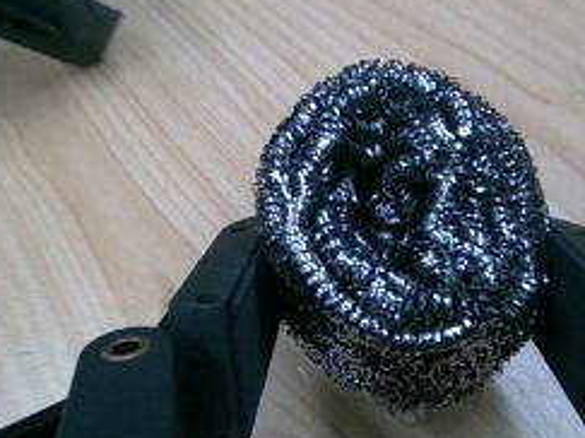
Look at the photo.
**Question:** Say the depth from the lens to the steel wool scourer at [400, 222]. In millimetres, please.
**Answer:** The depth is 78 mm.

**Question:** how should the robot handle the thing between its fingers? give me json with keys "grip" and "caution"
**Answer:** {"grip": "gentle but steady, from both sides", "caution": "it's springy and can squash or snag, so don't squeeze too hard"}

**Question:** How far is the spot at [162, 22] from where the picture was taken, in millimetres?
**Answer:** Approximately 210 mm.

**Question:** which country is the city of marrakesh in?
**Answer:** morocco

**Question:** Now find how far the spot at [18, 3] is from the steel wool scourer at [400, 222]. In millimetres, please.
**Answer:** The distance is about 153 mm.

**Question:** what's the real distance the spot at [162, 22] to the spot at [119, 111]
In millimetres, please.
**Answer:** It's about 48 mm.

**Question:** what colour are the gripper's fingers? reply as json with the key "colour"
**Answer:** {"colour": "black"}

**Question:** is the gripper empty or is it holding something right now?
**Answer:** looks like it's holding something

